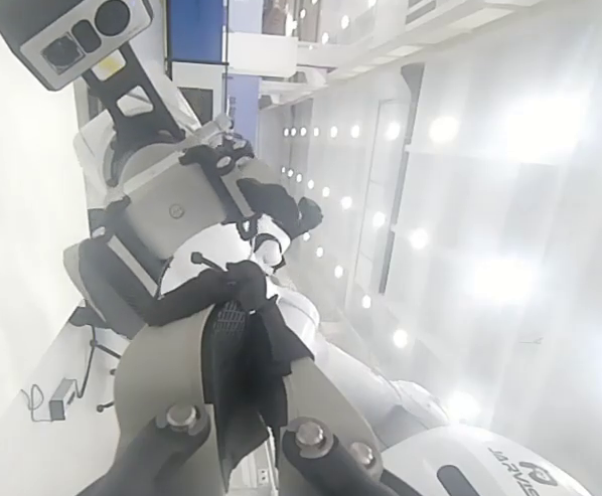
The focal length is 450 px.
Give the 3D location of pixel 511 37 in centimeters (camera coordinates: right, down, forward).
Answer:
(220.7, -214.7, 554.2)

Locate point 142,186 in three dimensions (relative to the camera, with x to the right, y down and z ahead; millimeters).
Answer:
(-88, -31, 247)

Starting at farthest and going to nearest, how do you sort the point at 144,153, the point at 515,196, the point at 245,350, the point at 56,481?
the point at 515,196, the point at 56,481, the point at 144,153, the point at 245,350

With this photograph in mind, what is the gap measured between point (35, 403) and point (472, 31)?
6.064 meters

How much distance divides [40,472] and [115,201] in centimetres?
242.9

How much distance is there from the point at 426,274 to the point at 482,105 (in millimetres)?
2072

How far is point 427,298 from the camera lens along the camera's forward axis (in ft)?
20.283

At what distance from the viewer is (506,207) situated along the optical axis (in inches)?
212.87

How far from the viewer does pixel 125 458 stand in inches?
2.97

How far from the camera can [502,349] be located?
17.394 ft

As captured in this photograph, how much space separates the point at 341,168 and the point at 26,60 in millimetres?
7209

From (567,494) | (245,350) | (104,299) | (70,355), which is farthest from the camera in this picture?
(70,355)

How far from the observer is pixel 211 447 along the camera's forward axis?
0.270ft

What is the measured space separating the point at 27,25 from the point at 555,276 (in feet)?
17.770

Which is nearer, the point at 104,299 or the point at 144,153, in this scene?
the point at 104,299

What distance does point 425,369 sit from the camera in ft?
19.714

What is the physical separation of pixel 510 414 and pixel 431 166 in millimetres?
3217

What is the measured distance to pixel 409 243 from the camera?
21.474 feet

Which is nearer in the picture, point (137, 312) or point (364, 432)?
point (364, 432)

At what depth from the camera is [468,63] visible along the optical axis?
601.8 cm

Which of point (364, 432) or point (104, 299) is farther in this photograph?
point (104, 299)

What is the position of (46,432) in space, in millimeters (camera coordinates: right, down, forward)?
(-1341, 976, 2107)

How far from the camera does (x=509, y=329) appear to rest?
524.2cm
